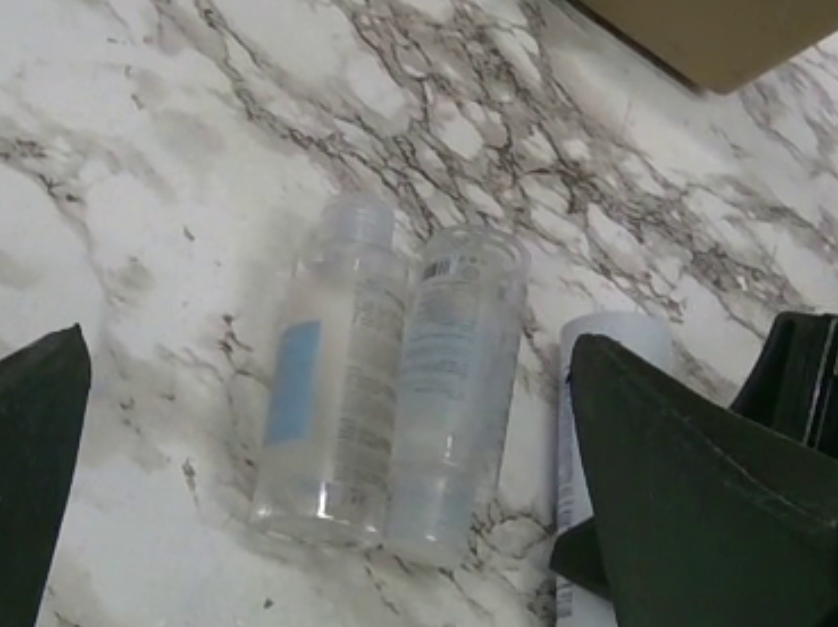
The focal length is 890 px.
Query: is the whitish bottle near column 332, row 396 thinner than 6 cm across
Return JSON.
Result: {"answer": true}
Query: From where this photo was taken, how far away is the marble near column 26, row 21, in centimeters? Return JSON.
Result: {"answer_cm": 31.7}
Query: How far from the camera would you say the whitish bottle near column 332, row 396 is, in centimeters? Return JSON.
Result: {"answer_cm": 27.3}
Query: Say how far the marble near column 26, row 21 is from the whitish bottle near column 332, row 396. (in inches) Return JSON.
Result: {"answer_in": 6.8}
